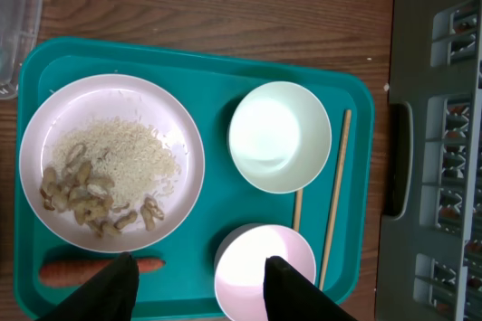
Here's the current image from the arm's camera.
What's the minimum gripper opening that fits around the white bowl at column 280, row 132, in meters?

About 0.114 meters

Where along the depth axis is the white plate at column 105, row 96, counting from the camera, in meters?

About 0.312 meters

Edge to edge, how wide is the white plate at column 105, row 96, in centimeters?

About 18.6 centimeters

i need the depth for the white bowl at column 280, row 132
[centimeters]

About 36.0 centimeters

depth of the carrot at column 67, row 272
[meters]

About 0.298 meters

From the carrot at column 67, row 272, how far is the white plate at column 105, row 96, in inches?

About 7.3 inches

